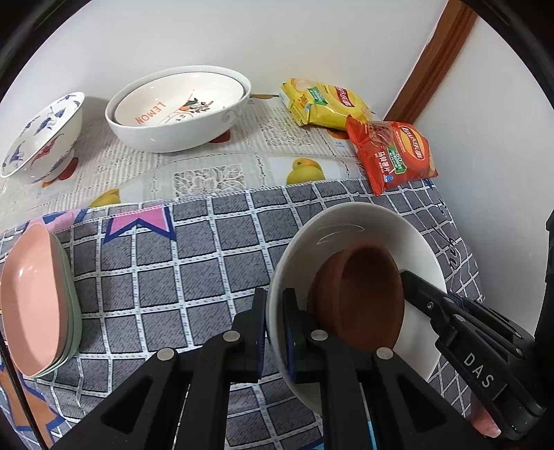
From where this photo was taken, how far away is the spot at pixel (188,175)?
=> Its depth is about 8 inches.
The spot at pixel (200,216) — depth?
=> Approximately 8 inches.
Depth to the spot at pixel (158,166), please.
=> Depth: 9 inches.
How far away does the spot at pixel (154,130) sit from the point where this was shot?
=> Looks like 6 inches.
